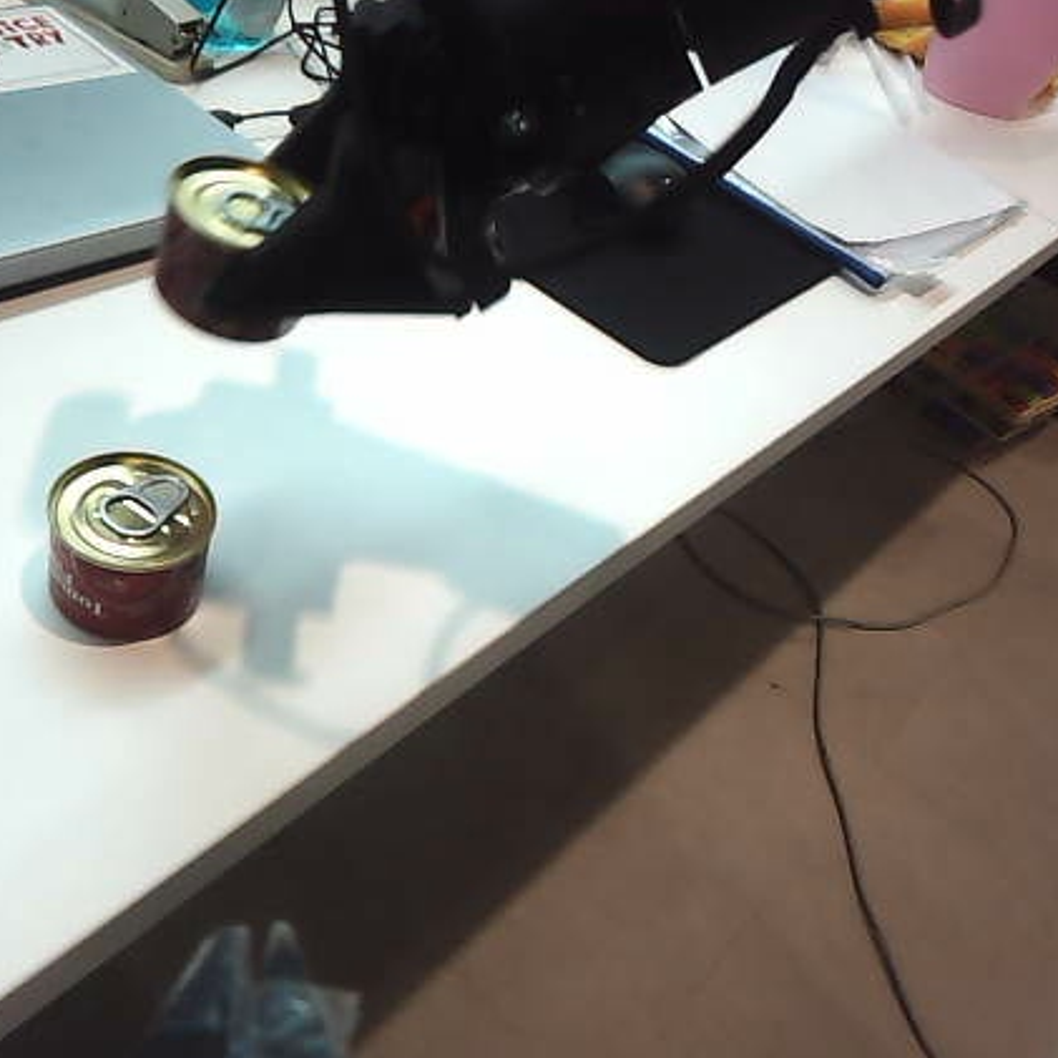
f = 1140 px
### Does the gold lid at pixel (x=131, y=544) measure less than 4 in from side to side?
yes

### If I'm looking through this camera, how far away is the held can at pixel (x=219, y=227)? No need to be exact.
14 in

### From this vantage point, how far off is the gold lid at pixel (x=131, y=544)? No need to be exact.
14 in

